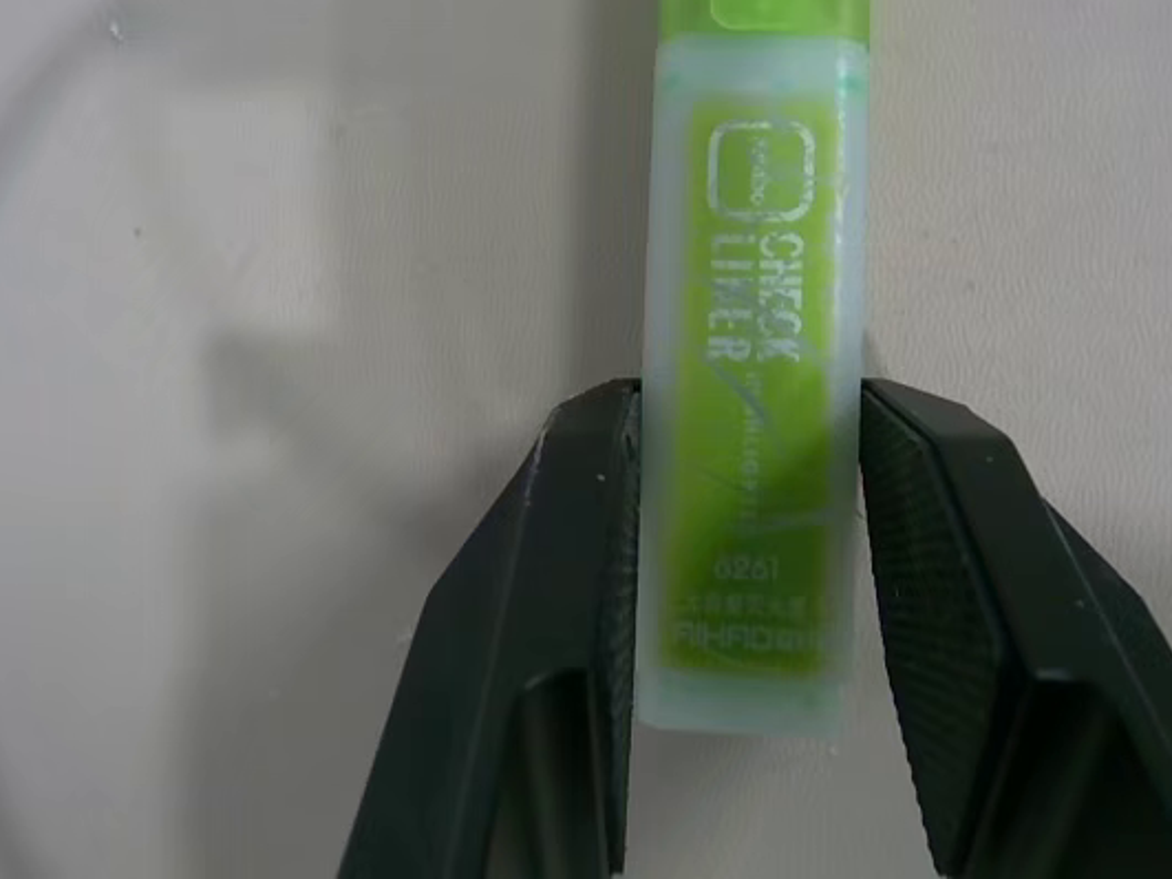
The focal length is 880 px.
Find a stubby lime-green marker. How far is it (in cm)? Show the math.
Pixel: (753, 310)
Opposite edges: (649, 270), (861, 277)
Span in the image = sqrt((861 - 649)**2 + (277 - 270)**2) = 212 px
Real span ~ 2.3 cm
Distance from the camera = focal length * real span / span in the image = 880 * 2.3 / 212 = 9.5 cm
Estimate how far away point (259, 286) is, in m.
0.12
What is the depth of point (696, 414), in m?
0.09
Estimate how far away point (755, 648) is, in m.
0.09
